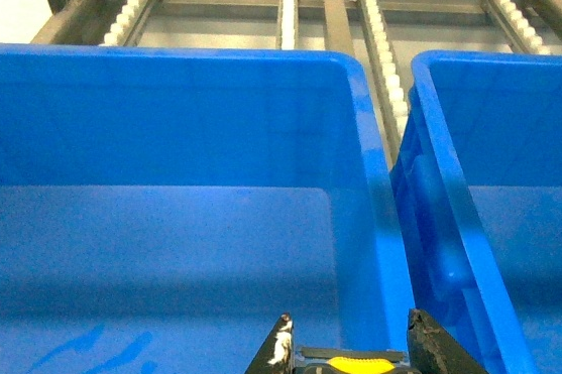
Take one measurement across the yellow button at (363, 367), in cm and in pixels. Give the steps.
True span ~ 1.3 cm
Endpoints: (330, 365), (392, 369)
Apparent span = sqrt((392 - 330)**2 + (369 - 365)**2) = 62 px
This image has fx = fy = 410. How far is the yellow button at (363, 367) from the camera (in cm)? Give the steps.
Distance from the camera = focal length * true span / apparent span = 410 * 1.3 / 62 = 8.6 cm
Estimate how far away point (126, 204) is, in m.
0.437
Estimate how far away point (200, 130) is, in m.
0.392
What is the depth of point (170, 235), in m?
0.418
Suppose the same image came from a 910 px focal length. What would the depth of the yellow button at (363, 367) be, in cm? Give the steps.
Distance from the camera = focal length * true span / apparent span = 910 * 1.3 / 62 = 19.1 cm
